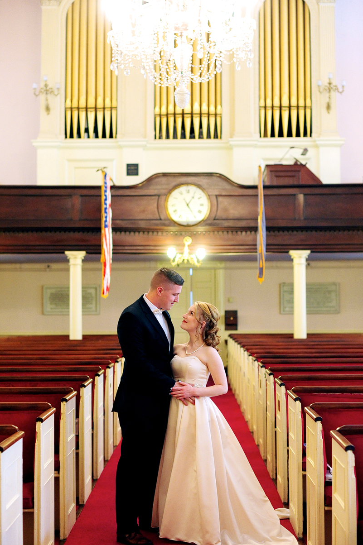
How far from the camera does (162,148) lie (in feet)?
34.6

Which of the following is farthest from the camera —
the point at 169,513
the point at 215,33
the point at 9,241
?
the point at 9,241

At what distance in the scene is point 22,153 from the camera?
36.3 ft

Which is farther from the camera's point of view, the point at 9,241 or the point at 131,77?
the point at 131,77

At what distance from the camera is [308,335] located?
32.6 feet

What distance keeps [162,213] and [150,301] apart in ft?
18.6

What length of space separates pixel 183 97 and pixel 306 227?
3300 mm

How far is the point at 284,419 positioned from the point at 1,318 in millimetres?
8535

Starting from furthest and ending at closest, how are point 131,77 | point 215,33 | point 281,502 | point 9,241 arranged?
point 131,77
point 9,241
point 215,33
point 281,502

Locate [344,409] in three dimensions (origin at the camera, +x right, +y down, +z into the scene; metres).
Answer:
(0.90, 0.76, 2.86)

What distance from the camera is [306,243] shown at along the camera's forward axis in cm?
855

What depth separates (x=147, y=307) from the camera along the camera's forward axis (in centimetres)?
298

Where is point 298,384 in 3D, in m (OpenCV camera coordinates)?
(0.90, 0.86, 3.95)

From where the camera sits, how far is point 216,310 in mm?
2981

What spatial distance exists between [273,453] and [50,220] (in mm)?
5728

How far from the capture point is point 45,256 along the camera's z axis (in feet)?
31.2

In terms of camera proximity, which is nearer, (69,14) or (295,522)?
(295,522)

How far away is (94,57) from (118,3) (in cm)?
389

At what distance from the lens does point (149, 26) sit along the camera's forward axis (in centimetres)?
697

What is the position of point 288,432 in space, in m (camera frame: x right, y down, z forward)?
(0.78, 1.16, 3.74)

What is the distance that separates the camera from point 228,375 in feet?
32.5

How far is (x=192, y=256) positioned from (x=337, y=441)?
6.38 m

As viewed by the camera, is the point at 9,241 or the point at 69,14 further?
the point at 69,14
